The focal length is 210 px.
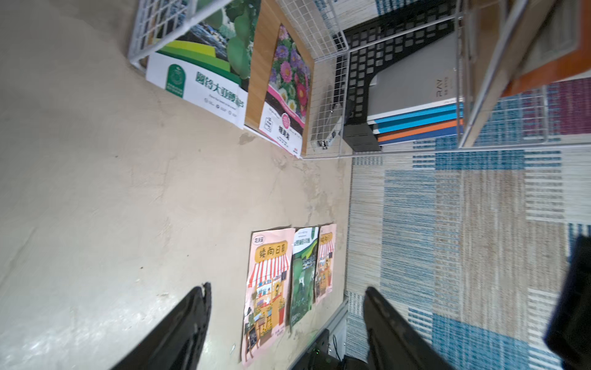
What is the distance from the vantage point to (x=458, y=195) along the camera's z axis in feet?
1.999

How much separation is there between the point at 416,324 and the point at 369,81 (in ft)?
2.229

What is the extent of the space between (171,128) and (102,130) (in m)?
0.053

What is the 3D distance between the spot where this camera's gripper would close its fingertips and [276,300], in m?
0.295

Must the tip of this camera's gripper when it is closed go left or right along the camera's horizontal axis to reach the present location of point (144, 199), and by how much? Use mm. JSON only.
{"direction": "left", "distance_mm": 123}

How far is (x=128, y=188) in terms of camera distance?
170 millimetres

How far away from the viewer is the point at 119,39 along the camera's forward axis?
0.529 feet

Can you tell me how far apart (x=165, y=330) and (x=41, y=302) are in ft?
0.449

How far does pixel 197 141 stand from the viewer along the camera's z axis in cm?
22.1

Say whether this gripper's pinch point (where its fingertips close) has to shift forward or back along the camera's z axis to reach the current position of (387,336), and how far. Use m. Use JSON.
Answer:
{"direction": "back", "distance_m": 0.017}

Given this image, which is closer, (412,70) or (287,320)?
(287,320)

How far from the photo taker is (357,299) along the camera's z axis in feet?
2.385

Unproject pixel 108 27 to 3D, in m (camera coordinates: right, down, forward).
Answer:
(-0.134, -0.108, 0.155)

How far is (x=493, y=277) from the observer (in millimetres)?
546

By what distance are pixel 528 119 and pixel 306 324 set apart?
0.758 meters

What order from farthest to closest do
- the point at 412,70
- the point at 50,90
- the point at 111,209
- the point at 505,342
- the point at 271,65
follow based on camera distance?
the point at 505,342
the point at 412,70
the point at 271,65
the point at 111,209
the point at 50,90

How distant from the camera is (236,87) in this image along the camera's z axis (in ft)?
0.800

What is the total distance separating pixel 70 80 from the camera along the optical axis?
139 millimetres

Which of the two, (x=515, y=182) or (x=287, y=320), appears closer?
(x=287, y=320)

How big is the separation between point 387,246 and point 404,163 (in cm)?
27.1

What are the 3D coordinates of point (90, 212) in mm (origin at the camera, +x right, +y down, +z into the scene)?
(-142, 23, 150)

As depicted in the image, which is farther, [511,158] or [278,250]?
[511,158]

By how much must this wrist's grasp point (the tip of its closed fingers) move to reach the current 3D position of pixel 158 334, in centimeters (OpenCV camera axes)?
(-4.0, -0.5, -3.0)

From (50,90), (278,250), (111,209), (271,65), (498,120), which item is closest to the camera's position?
(50,90)

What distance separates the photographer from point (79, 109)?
0.144 metres

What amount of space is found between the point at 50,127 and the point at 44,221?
0.057m

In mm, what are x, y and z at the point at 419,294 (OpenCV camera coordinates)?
(410, 328, 631)
